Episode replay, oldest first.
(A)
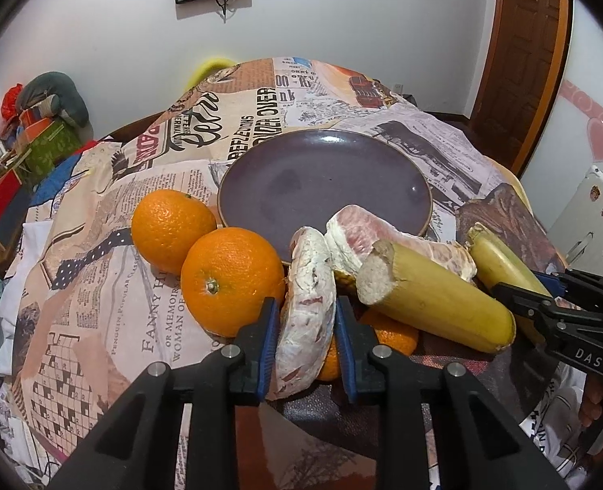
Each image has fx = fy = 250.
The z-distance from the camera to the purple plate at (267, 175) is 24 cm.
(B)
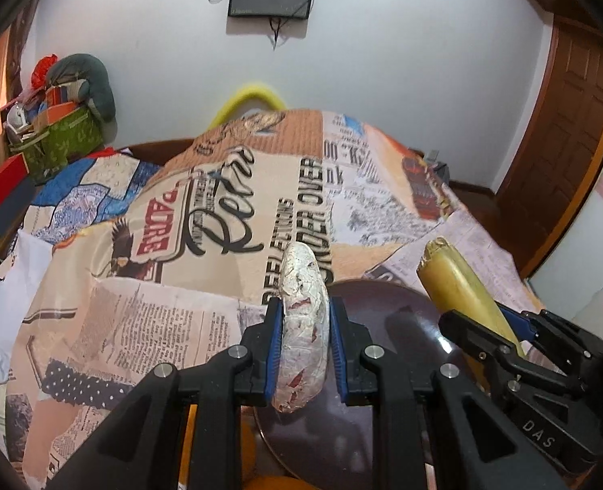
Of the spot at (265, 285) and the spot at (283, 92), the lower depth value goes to the spot at (265, 285).
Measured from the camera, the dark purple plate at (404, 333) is 20 cm away.
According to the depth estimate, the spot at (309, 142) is 48 cm from the camera.
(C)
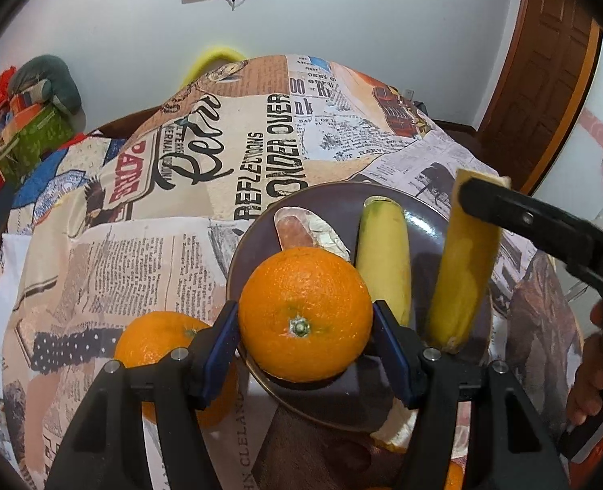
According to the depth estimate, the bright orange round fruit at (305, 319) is 9 cm from the camera.
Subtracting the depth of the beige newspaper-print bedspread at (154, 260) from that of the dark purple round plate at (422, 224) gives 3 cm.
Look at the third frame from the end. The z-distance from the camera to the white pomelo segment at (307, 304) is 10 cm.
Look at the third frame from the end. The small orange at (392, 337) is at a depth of 11 cm.
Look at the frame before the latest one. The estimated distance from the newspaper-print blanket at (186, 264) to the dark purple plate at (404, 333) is 22 cm.
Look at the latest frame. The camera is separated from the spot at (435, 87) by 139 cm.
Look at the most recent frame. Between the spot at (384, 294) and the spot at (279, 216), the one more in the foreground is the spot at (384, 294).
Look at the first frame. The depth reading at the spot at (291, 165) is 25 cm.
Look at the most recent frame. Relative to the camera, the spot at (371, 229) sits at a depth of 16 cm.
